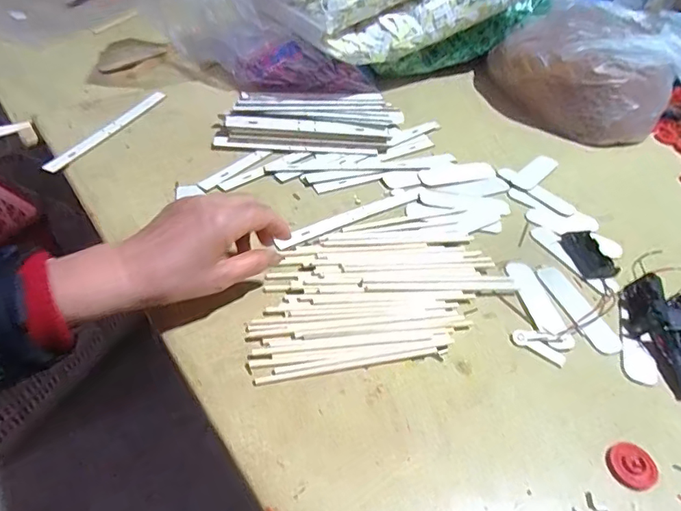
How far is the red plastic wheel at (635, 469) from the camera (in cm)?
35.1
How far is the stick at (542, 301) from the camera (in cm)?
45.7
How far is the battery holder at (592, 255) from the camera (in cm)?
50.8
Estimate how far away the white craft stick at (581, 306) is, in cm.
46.2
